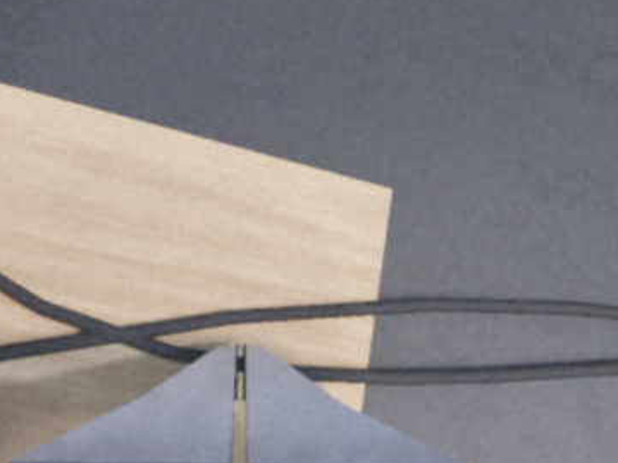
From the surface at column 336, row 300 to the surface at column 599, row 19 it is 14.0 centimetres.
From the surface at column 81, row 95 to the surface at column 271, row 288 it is 7.4 centimetres.
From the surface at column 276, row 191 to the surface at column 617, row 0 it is 14.6 centimetres.
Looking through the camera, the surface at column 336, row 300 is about 15.6 centimetres away.
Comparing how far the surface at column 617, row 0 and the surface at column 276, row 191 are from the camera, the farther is the surface at column 617, row 0.
